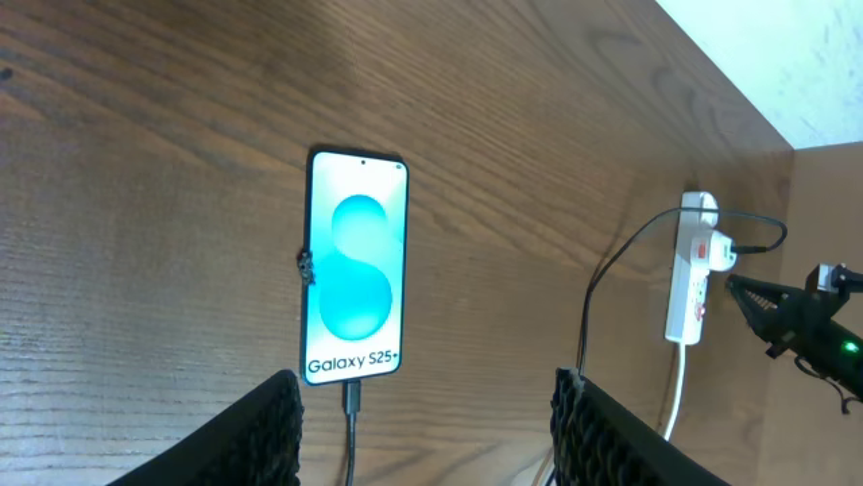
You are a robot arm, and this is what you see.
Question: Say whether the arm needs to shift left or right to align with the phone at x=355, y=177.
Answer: Easy: left.

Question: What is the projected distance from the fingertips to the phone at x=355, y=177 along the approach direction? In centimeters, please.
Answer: 22.0 centimeters from the fingertips.

